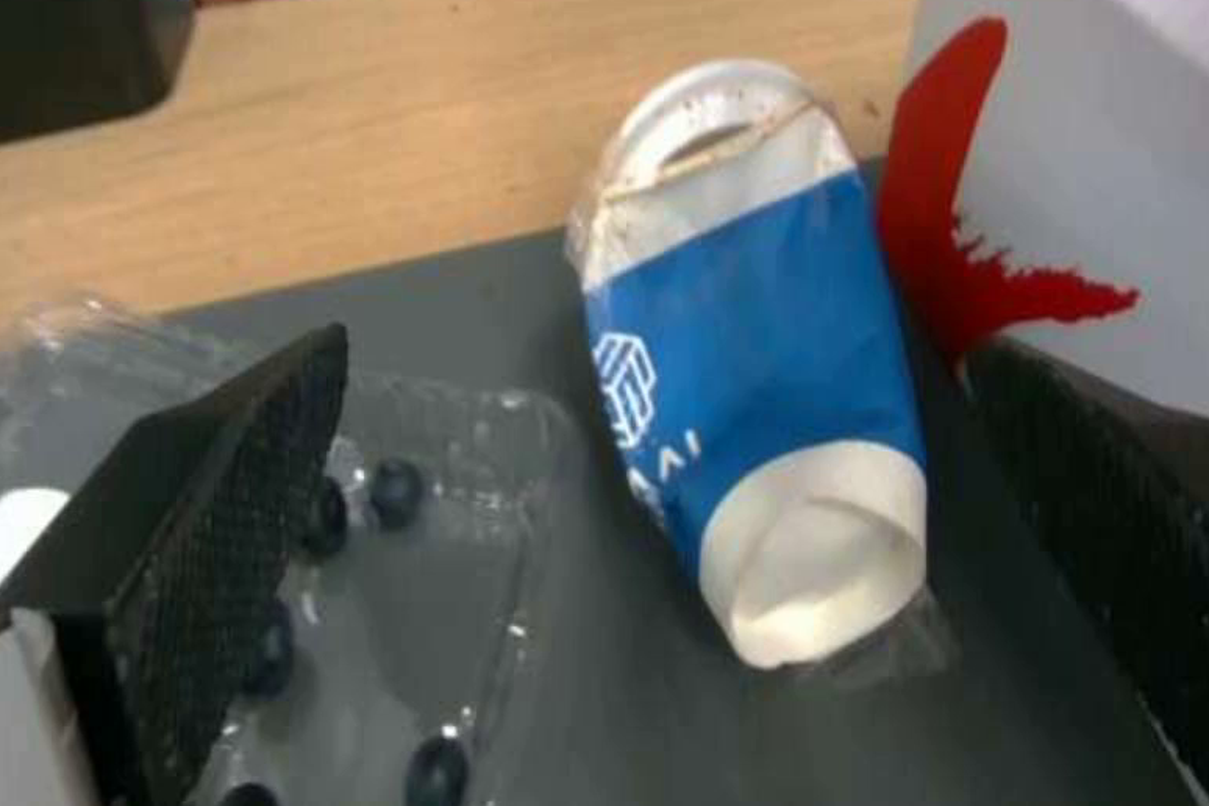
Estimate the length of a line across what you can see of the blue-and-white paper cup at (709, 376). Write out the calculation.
Physical span ≈ 8.6 cm
Endpoints: (603, 404), (901, 327)
Span in pixels = √((901 − 603)² + (404 − 327)²) = 308 px
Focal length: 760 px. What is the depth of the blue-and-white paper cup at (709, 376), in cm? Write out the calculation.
Distance = focal length × physical span ÷ span in pixels = 760 × 8.6 ÷ 308 = 21.2 cm
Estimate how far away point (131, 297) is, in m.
0.33
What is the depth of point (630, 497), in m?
0.25
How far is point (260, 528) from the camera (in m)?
0.09
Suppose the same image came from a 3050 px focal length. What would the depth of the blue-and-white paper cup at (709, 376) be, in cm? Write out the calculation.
Distance = focal length × physical span ÷ span in pixels = 3050 × 8.6 ÷ 308 = 85.2 cm
